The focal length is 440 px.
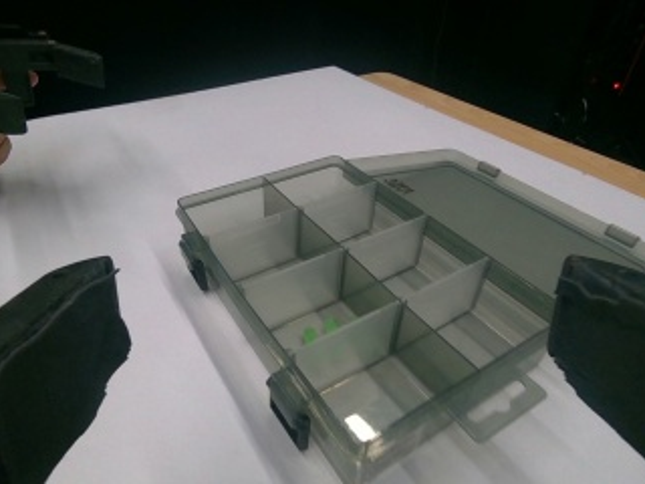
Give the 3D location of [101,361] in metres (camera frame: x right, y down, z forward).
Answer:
(-0.040, 0.022, 0.077)

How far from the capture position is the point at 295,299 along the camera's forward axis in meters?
0.247

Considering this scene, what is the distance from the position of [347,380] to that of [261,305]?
5.9 centimetres

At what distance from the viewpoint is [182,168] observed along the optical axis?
402 millimetres

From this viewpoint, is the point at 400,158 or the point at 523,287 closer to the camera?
the point at 523,287

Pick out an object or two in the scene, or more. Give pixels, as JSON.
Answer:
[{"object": "organizer box", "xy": [250, 216]}]

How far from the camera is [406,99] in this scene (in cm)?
56.9

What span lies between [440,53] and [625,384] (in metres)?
1.581

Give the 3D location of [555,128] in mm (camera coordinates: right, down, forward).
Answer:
(878, -432, 1714)

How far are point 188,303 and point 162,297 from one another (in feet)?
0.060

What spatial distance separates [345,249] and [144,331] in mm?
125

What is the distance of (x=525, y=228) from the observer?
13.34 inches

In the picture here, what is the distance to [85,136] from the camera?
450 millimetres

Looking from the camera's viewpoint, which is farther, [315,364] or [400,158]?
[400,158]

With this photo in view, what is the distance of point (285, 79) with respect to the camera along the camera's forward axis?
61.8 centimetres

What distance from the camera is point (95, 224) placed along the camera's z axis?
32.5 cm

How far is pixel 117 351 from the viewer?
0.083 m

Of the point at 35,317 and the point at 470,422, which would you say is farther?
the point at 470,422
